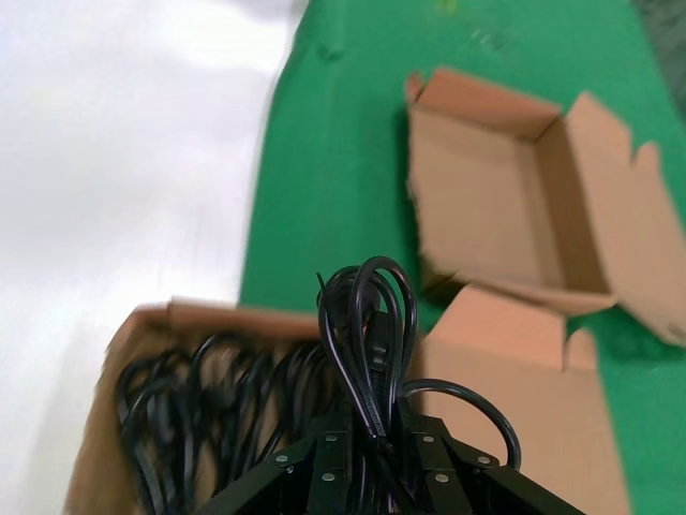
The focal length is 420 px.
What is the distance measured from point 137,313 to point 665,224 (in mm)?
631

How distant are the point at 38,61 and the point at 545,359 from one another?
1.751ft

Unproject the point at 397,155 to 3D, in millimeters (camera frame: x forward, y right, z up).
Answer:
(462, 57, 115)

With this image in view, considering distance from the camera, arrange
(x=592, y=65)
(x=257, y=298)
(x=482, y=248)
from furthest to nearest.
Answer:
(x=592, y=65)
(x=482, y=248)
(x=257, y=298)

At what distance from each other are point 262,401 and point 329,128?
0.286 metres

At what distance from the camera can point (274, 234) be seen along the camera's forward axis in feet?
1.229

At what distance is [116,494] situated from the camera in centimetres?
25.6

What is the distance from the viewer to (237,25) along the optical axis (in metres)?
0.466

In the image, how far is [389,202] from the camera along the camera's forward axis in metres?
0.432

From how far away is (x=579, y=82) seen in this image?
2.119ft

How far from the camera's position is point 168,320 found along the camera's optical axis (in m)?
0.284

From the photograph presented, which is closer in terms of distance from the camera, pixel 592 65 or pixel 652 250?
pixel 652 250

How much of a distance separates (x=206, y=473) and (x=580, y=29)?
33.69 inches

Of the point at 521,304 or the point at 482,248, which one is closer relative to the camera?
the point at 521,304

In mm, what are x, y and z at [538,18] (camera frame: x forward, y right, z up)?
(685, 319, 398)

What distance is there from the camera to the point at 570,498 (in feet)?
1.129

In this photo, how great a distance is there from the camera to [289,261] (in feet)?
1.211

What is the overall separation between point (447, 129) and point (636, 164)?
0.305m

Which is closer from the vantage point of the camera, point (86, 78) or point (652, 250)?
point (86, 78)

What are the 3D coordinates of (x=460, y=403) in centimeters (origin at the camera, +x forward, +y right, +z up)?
(31.9, 8.8, -11.0)

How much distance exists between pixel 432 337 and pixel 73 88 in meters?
0.380

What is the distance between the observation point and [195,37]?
0.440 meters

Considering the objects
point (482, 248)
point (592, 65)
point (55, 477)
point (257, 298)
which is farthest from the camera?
point (592, 65)
